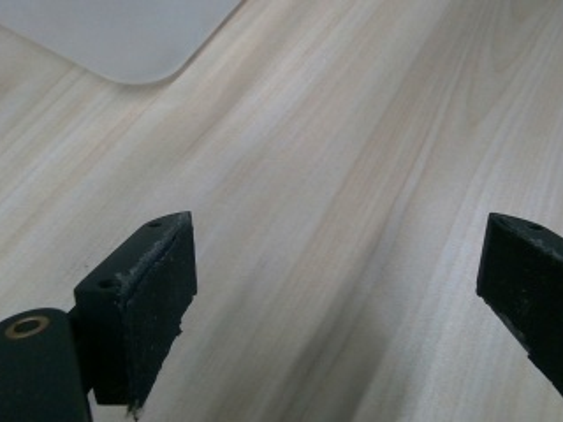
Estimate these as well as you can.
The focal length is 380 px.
<question>For point (189, 88) and point (354, 278), which is farther from the camera?</question>
<answer>point (189, 88)</answer>
<question>What depth would a depth sensor at the camera report for point (391, 159)? No need to be exact. Say it as you would aloud.</question>
<answer>sixteen centimetres</answer>
<question>For this image, is the camera closer to point (475, 83) or not, when compared with point (396, 280)?</question>
<answer>nope</answer>
<question>7 centimetres — is point (305, 120) closer than that to the camera?</question>
<answer>nope</answer>
<question>From where this photo was taken, how far away is point (245, 36)? No need to be exact. Say it as you would aloud.</question>
<answer>eighteen centimetres</answer>
<question>Checking: how far is point (189, 88) from point (245, 36)? No need to be exact. Say it as you would aloud.</question>
<answer>four centimetres</answer>
<question>Point (305, 120) from point (354, 278), distance? No need to be exact. Say it as you would aloud.</question>
<answer>seven centimetres</answer>
